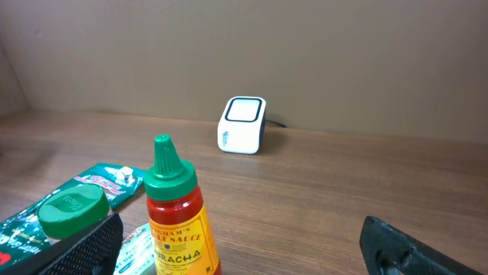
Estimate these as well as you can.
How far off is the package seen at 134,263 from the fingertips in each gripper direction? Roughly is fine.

Left 111mm, then down 154mm, then forward 104mm.

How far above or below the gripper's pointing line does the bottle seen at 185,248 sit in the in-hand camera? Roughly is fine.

Down 93mm.

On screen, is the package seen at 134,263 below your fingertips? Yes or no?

Yes.

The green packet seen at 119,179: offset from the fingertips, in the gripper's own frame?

Left 213mm, then down 172mm, then forward 283mm.

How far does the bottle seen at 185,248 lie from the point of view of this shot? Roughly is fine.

198mm.

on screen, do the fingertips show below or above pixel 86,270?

Above.

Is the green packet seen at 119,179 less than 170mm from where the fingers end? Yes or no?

No.

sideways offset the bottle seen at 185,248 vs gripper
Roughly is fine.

Left 45mm.

